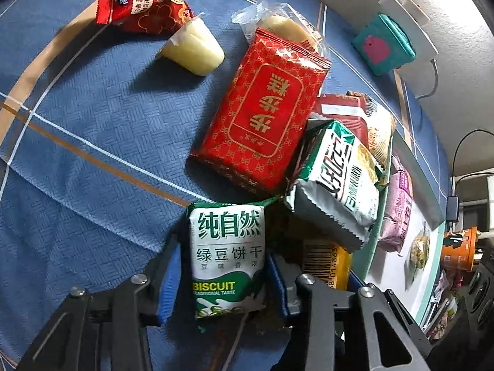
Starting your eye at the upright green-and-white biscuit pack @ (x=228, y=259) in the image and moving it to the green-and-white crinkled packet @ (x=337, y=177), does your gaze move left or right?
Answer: Right.
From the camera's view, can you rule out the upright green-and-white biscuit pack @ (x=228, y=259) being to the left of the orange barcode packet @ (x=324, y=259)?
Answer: No.
